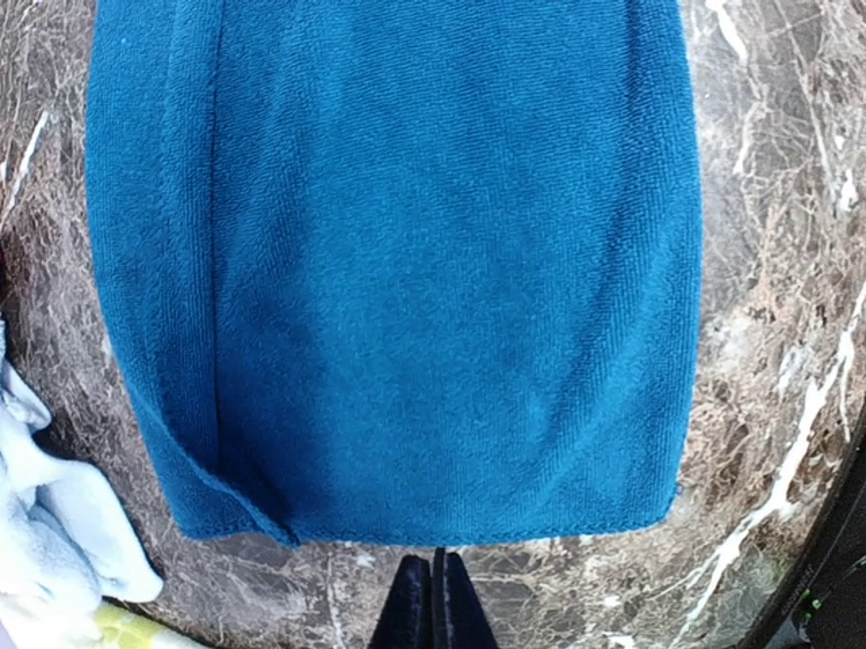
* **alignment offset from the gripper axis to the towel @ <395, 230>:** left by 0.010 m; up by 0.060 m
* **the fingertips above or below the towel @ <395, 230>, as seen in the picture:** below
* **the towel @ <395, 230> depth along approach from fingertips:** 0.060 m
